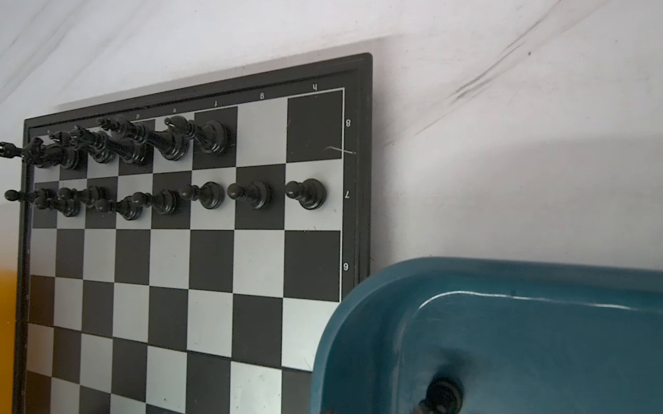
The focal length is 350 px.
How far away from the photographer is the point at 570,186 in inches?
6.01

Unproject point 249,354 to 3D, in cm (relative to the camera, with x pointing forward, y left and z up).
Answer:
(20.6, 4.6, -8.1)

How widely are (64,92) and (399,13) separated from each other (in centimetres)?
31.2

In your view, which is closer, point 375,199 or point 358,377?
point 358,377

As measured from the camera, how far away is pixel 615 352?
0.446 feet

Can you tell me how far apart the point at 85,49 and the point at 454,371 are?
0.382m

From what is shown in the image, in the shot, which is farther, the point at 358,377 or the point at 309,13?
the point at 309,13

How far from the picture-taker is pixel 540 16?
0.544 ft

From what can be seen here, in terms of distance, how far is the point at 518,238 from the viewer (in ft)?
0.530

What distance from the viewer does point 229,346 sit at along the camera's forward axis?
213 mm

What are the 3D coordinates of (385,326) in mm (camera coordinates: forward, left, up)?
(171, -28, -56)

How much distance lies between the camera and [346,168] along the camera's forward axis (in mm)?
187

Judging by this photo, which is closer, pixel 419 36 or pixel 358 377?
pixel 358 377

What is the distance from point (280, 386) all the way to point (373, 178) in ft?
0.397

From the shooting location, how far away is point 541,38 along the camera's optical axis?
0.540 feet

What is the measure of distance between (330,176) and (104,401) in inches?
8.93

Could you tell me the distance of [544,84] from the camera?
0.162 m
